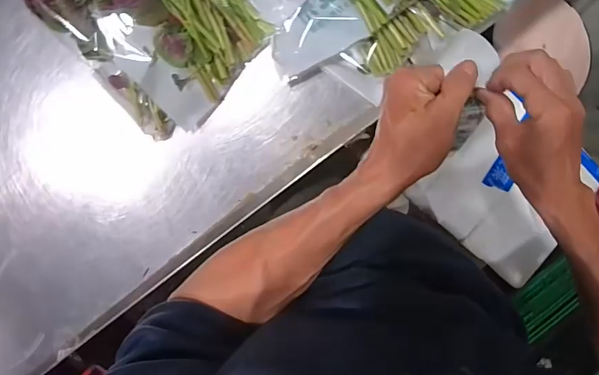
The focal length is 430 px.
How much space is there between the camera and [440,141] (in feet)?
0.979

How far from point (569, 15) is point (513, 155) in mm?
806

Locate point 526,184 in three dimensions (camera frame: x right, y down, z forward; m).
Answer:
(0.174, -0.002, 0.298)

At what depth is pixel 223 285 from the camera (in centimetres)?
32.7

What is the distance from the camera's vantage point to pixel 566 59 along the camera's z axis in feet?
2.818

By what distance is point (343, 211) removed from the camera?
31.5cm

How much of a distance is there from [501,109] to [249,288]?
0.242 metres

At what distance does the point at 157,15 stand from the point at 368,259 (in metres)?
0.352

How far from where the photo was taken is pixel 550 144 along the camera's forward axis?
269 millimetres

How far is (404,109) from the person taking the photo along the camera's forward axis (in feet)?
0.997

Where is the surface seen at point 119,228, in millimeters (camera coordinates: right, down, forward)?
(-244, 56, 548)

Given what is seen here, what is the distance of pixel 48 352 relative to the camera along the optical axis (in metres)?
0.588

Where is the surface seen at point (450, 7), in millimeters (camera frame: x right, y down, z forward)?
(184, -220, 472)

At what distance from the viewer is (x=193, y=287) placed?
33.6 centimetres

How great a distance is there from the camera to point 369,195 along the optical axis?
311 mm
